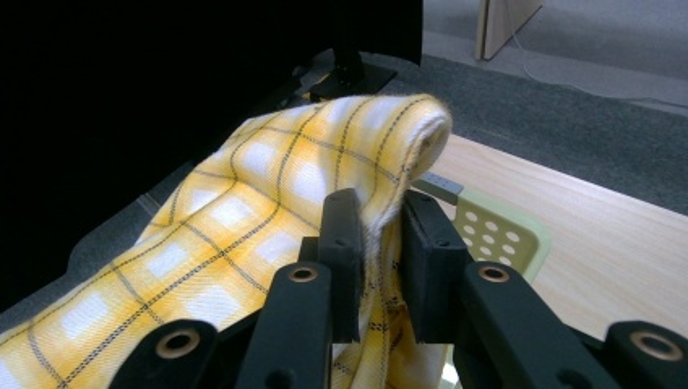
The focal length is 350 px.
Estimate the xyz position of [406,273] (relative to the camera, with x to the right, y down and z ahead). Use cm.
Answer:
(1.5, 1.9, 8.4)

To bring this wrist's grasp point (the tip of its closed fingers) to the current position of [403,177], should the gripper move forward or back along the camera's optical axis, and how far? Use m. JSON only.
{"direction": "back", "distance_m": 0.029}

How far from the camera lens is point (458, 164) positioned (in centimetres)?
37.2

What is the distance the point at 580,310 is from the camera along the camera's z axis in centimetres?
26.1

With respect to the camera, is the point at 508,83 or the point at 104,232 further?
the point at 508,83

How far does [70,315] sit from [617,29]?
81.51 inches

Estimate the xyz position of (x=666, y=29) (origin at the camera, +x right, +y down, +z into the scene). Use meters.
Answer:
(1.347, -0.688, 1.468)

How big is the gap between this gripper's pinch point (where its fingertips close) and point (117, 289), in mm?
87

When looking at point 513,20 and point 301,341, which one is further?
point 513,20

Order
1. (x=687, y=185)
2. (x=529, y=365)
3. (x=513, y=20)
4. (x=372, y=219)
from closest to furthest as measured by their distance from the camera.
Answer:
1. (x=529, y=365)
2. (x=372, y=219)
3. (x=687, y=185)
4. (x=513, y=20)

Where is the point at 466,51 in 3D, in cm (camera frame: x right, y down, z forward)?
(58.3, -68.0, 166.3)

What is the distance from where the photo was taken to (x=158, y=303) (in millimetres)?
107

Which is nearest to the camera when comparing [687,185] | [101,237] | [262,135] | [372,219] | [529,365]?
[529,365]

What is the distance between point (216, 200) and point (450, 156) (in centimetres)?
29.1

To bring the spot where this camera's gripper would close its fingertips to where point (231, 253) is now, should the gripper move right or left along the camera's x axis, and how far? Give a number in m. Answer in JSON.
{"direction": "left", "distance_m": 0.047}

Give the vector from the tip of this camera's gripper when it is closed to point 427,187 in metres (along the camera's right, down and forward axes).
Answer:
(0.054, -0.012, 0.152)

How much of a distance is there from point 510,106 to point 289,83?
3.005ft

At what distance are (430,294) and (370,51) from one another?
1595 mm

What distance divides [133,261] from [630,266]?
0.34 m

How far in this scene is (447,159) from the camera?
1.248 ft

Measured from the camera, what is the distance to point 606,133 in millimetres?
1196

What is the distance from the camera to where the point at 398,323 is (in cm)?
8.8

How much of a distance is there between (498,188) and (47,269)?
135.0 cm

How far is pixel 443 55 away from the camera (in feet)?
5.50

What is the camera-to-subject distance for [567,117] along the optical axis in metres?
1.28

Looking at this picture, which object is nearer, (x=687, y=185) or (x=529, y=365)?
(x=529, y=365)

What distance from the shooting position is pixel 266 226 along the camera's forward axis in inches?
5.11
